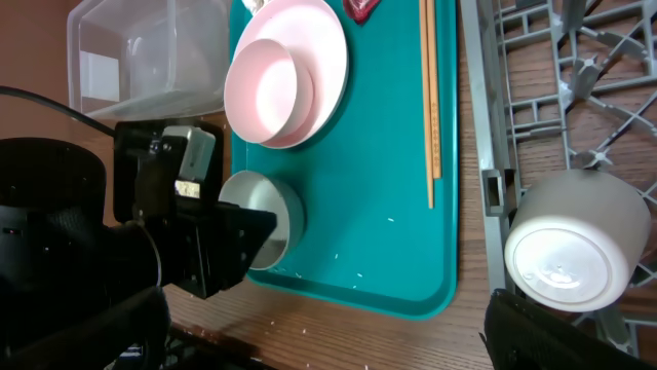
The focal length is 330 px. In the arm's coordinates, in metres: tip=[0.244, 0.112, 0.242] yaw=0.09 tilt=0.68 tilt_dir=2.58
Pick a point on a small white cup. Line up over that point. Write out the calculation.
Small white cup: at (570, 242)
Where the gripper would land: (475, 214)
Gap right in the image ≈ 0.064 m
Gap up in the image ≈ 0.002 m
Image right, in the arm's axes = (cos(yaw), sin(yaw)) = (cos(0.09), sin(0.09)) = (0.996, 0.090)
Image up, in the arm's axes = (-sin(yaw), cos(yaw)) = (-0.090, 0.996)
Move = gap right × image right + gap up × image up = 0.064 × (0.996, 0.090) + 0.002 × (-0.090, 0.996) = (0.064, 0.008) m
New position = tip + move = (0.244, 0.112) + (0.064, 0.008) = (0.308, 0.120) m
Distance to move = √(0.064² + 0.008²) = 0.064 m
Lined up to begin with (within 0.02 m)? 0.064 ≥ 0.02, so no
